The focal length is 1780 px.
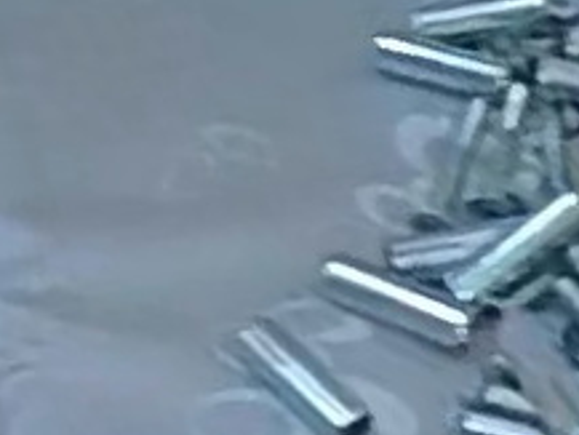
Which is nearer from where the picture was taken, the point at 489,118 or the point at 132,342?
the point at 132,342

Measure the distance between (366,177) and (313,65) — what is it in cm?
4.8

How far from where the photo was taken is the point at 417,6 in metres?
0.524

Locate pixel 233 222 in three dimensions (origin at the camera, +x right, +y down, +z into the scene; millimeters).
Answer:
(-14, 1, 467)

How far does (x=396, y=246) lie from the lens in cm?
45.2

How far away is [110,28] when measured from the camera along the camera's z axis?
52.9 centimetres

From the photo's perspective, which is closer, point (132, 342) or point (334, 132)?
point (132, 342)

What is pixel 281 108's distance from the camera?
498 mm

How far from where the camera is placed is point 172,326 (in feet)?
1.447

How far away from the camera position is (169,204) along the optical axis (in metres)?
0.470

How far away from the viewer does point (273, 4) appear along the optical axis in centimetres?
53.3

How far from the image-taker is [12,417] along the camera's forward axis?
0.429 meters

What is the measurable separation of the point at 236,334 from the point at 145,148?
7.1 centimetres

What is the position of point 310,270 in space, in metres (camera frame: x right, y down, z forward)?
(0.005, 0.013, 0.451)

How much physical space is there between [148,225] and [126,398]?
0.180ft

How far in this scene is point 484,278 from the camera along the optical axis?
0.440m

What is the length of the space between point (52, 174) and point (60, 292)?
0.036 m

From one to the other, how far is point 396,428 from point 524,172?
0.092 m

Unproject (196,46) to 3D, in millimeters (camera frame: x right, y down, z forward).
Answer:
(-27, -50, 521)

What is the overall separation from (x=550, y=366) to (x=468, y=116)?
0.091 meters
